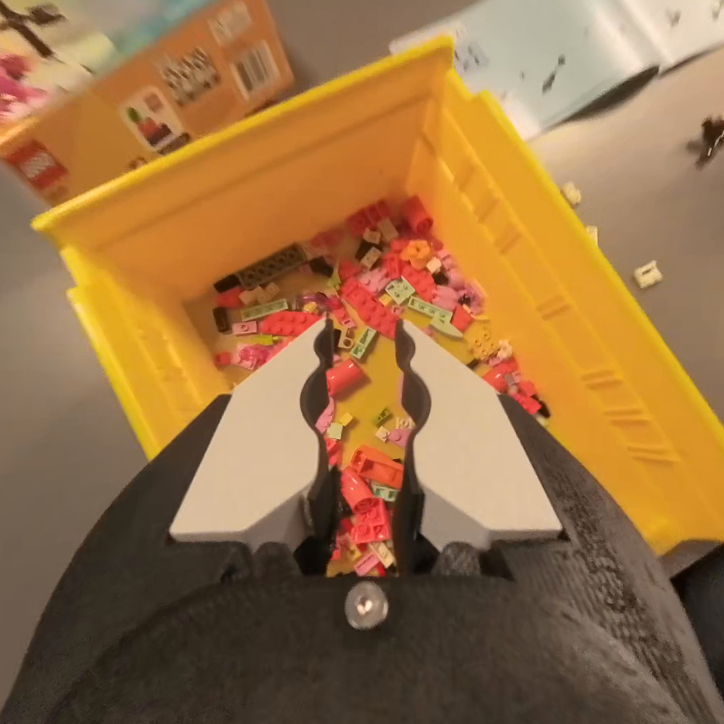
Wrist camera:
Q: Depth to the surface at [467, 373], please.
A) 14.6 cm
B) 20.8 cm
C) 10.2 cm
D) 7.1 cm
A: C)
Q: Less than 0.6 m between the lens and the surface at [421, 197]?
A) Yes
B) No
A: A)
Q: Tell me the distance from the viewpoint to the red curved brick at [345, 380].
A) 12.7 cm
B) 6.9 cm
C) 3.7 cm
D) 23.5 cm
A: D)
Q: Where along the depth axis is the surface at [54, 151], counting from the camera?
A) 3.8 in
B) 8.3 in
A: B)
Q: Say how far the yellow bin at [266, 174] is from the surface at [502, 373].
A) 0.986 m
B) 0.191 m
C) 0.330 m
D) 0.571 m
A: B)
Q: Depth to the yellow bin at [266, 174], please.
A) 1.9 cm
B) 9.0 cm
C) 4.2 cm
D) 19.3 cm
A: D)
